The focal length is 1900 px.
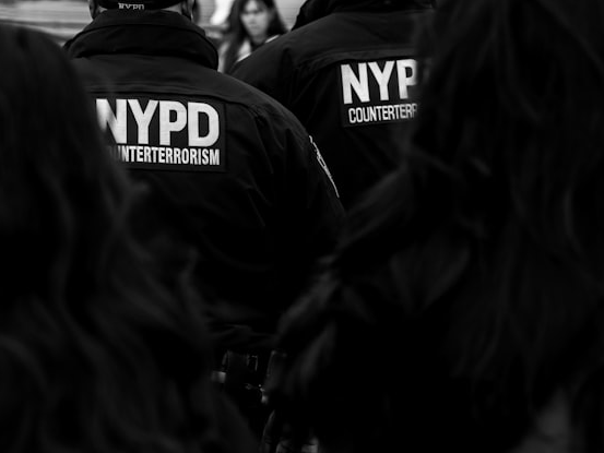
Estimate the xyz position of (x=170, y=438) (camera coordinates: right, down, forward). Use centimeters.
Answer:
(-13, 22, 194)

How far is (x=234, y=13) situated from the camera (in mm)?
9493

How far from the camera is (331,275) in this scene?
2.22m

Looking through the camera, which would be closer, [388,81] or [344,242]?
[344,242]

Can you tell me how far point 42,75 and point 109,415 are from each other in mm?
371

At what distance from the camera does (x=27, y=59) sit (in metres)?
2.00

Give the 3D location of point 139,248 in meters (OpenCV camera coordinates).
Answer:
(-0.17, 0.02, 2.01)

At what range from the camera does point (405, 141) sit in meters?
2.18

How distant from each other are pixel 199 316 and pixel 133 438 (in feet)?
0.68

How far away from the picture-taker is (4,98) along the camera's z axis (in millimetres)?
1963

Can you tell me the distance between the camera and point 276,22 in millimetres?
9532

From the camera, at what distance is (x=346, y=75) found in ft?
16.1

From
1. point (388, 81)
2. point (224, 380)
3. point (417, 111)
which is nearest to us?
point (417, 111)

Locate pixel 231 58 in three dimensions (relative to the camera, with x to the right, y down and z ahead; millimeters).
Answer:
(-359, -851, 9606)

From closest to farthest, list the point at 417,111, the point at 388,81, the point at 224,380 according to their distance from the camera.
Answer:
1. the point at 417,111
2. the point at 224,380
3. the point at 388,81

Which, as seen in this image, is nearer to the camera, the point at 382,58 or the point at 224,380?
the point at 224,380

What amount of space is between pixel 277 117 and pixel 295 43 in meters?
0.72

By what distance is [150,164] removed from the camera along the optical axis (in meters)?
4.19

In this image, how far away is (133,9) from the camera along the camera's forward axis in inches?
171

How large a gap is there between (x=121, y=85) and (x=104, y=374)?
2.42 m

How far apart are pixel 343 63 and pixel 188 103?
781mm

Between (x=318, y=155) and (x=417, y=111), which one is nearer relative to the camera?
(x=417, y=111)

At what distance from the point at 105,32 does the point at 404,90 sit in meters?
0.94
